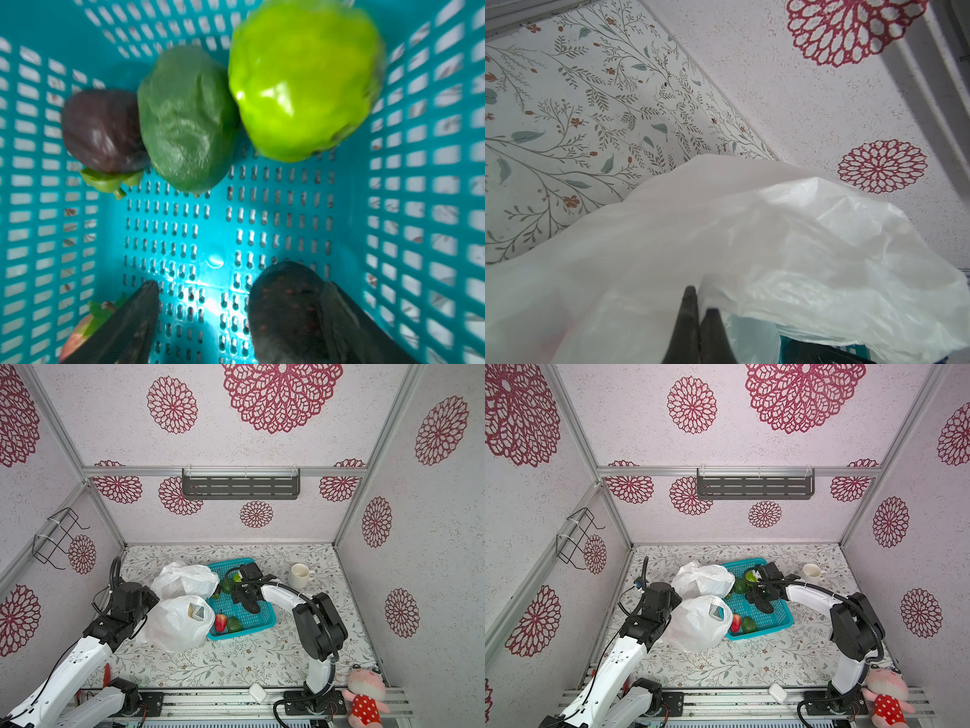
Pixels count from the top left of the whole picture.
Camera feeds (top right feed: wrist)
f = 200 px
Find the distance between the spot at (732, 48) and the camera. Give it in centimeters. 46.2 centimeters
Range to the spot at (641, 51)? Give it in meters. 0.370 meters
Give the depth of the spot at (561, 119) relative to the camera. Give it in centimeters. 24.2 centimeters
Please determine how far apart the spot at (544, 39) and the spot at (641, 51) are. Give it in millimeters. 154 millimeters
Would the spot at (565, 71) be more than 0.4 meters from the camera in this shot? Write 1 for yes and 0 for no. 0
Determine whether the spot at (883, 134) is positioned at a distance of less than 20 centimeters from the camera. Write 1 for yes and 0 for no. 0
